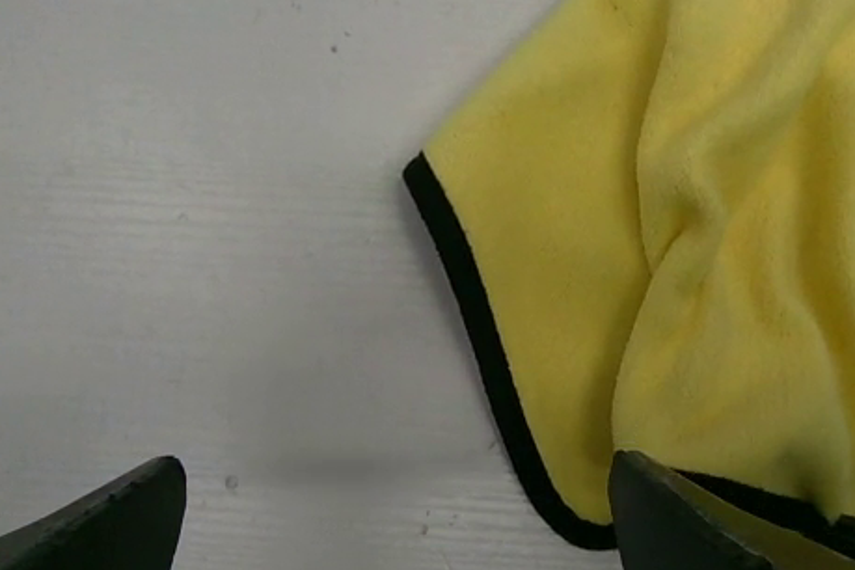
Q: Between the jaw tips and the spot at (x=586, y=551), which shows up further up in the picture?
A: The jaw tips.
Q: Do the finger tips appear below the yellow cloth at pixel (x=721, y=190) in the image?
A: Yes.
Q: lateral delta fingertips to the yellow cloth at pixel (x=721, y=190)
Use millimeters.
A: 97 millimeters right.
